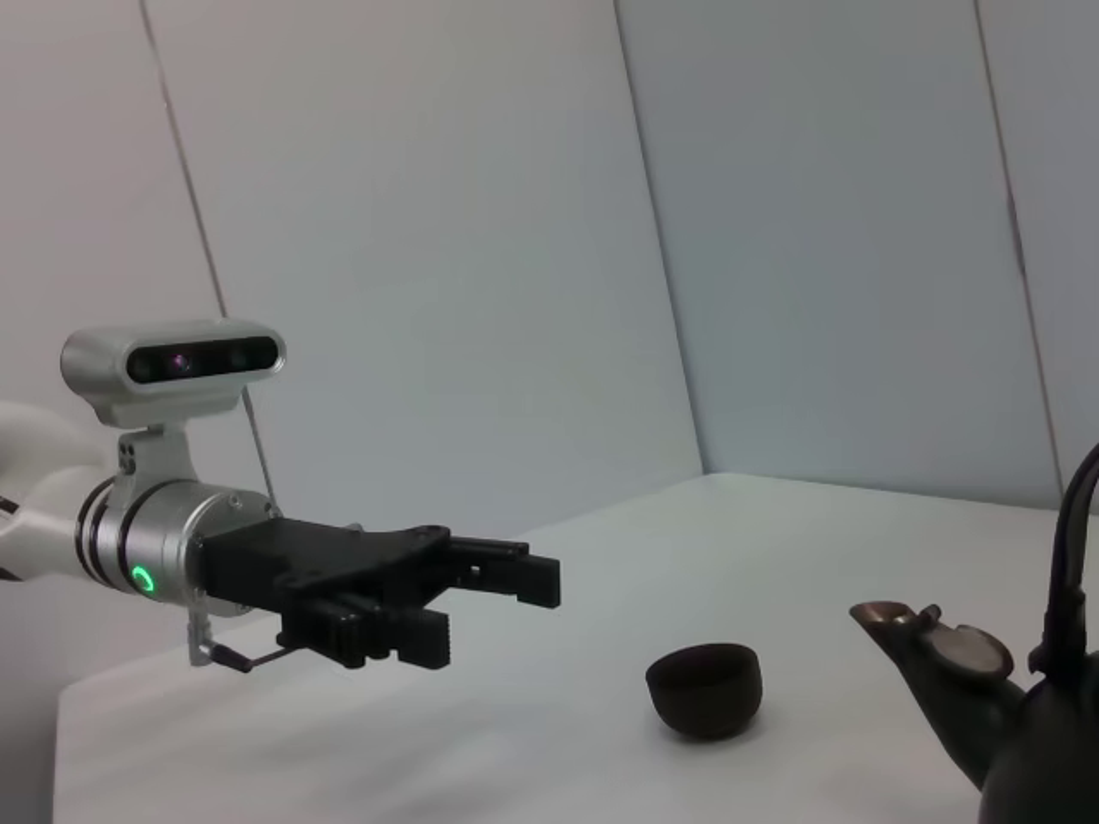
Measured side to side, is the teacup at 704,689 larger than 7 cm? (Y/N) N
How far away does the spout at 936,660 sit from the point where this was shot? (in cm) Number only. 28.8
